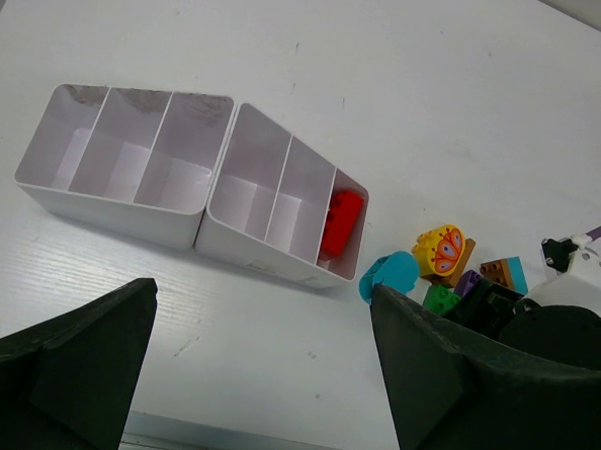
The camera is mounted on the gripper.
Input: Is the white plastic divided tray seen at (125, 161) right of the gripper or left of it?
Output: Left.
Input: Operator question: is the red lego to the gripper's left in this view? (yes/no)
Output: No.
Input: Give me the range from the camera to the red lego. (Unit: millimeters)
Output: ~371 millimetres.
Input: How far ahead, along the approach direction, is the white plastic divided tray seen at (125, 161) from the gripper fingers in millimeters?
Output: ~225 millimetres.
